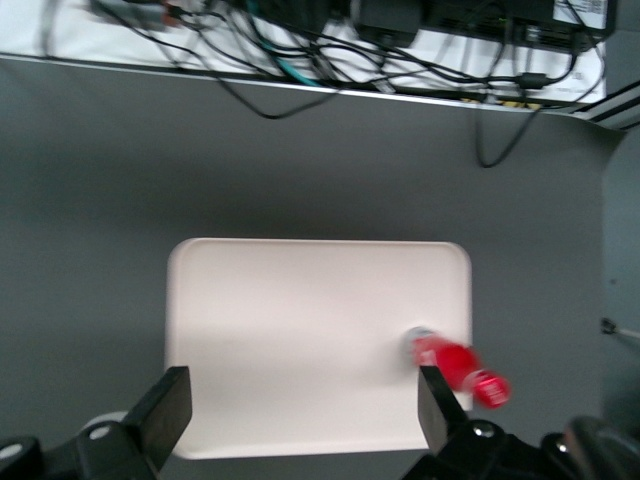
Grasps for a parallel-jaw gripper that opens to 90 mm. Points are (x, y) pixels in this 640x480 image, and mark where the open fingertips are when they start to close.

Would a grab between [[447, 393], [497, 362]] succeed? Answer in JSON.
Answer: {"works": true}

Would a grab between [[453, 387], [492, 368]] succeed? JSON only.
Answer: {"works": true}

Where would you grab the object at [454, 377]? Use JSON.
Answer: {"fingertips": [[449, 389], [495, 366]]}

